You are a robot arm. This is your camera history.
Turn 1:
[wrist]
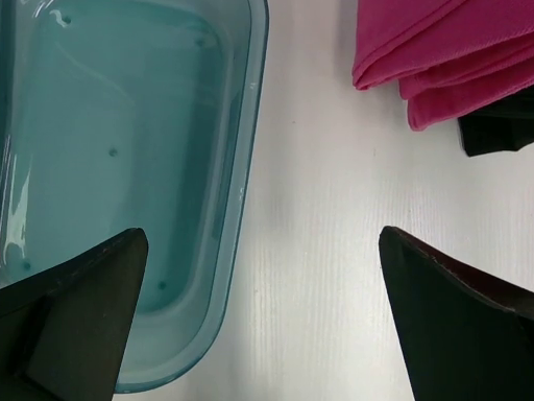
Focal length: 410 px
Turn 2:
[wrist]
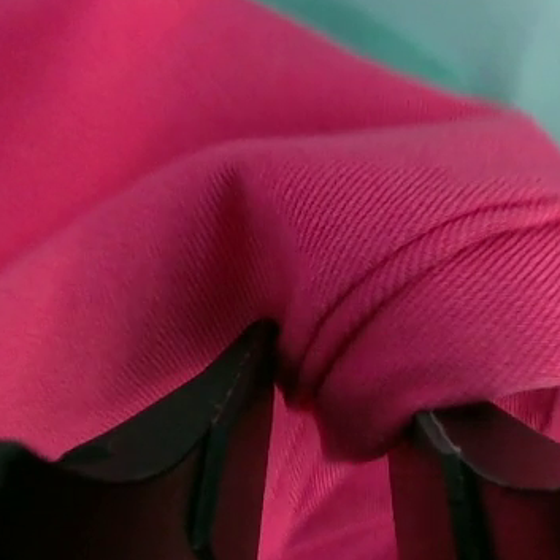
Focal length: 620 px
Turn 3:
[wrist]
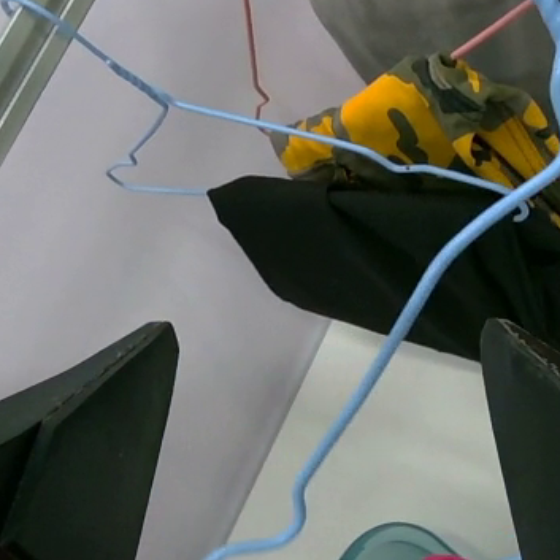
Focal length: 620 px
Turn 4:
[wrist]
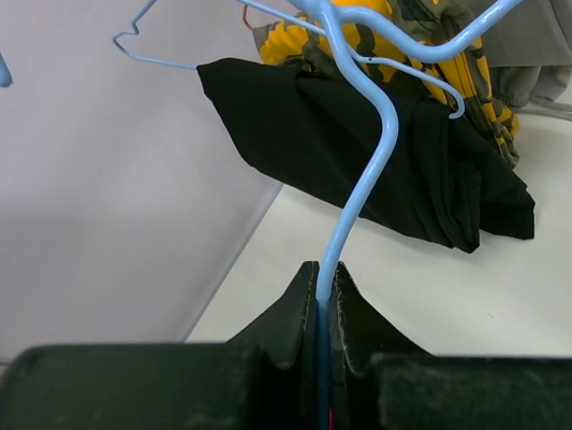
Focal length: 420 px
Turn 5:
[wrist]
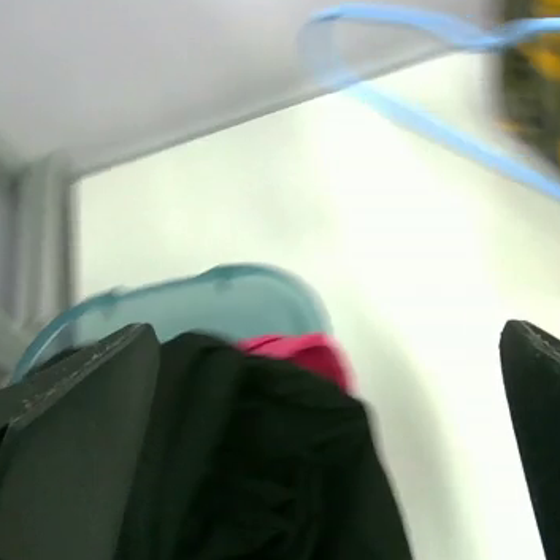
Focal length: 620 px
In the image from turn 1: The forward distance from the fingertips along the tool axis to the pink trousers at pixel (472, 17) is 15.7 cm.
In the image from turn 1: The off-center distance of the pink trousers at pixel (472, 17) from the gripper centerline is 12.9 cm right.
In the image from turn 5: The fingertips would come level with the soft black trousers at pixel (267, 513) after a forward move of 2.9 cm.
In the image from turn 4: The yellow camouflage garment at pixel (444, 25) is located 22.8 cm from the end effector's fingertips.
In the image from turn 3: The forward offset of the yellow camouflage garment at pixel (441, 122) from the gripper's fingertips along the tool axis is 22.2 cm.
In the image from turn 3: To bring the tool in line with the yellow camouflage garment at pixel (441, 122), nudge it right.
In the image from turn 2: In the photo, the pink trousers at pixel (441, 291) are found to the right of the gripper.
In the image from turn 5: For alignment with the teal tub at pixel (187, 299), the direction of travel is left.
